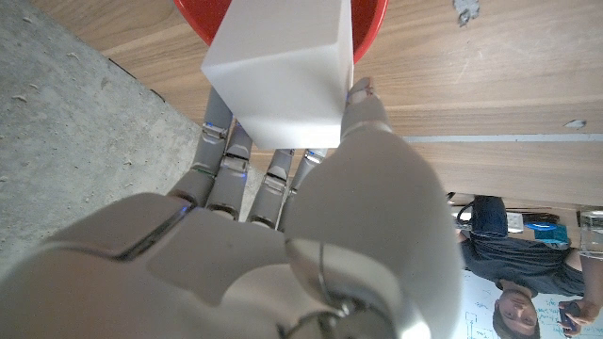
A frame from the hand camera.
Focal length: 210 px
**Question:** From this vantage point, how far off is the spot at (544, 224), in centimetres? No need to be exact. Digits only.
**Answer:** 68

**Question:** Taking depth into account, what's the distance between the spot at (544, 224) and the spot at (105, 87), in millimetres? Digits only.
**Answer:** 1190

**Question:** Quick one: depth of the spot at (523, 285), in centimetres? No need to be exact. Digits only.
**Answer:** 122

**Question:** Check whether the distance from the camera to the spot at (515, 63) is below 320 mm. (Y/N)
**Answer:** Y.

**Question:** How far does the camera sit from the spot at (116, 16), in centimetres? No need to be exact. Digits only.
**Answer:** 26

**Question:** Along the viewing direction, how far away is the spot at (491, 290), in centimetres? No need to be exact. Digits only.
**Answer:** 152

